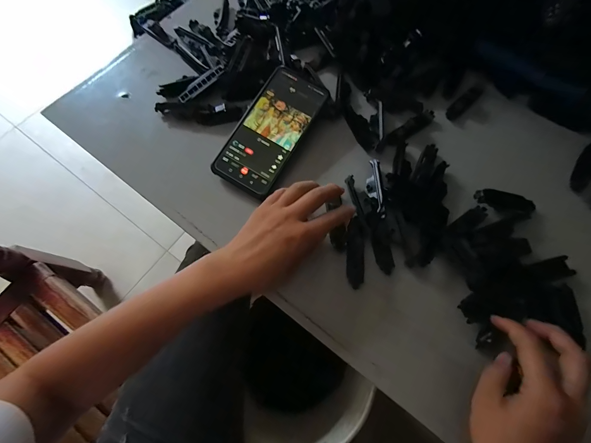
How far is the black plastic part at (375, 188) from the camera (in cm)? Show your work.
Edges: (377, 159), (381, 217)
Actual size parallel to the image plane ≈ 6.9 cm
Apparent size = √((381 - 377)² + (217 - 159)²) = 58 px
Focal length ≈ 280 px
Depth = focal length × actual size / apparent size = 280 × 6.9 / 58 = 33.3 cm
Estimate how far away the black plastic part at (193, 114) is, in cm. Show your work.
Edges: (154, 110), (243, 115)
Actual size parallel to the image plane ≈ 12.0 cm
Apparent size = √((243 - 154)² + (115 - 110)²) = 89 px
Depth = focal length × actual size / apparent size = 280 × 12.0 / 89 = 37.8 cm
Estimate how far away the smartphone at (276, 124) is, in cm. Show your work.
Edges: (302, 77), (235, 185)
Actual size parallel to the image plane ≈ 16.2 cm
Apparent size = √((302 - 235)² + (185 - 77)²) = 127 px
Depth = focal length × actual size / apparent size = 280 × 16.2 / 127 = 35.7 cm
